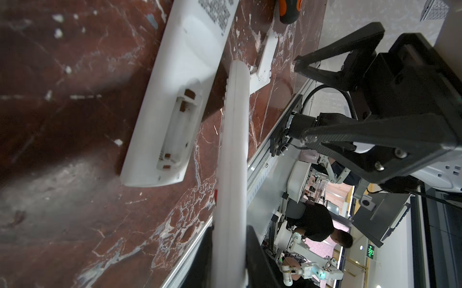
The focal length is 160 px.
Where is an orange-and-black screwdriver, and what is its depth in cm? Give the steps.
Location: (287, 13)
Edges: (279, 12), (299, 12)
Apparent span = 299 - 279 = 20 px
True span ~ 2.7 cm
Depth = focal length * true span / apparent span = 160 * 2.7 / 20 = 21.6 cm
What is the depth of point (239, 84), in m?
0.140
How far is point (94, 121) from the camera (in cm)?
9.6
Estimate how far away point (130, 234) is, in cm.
14.1
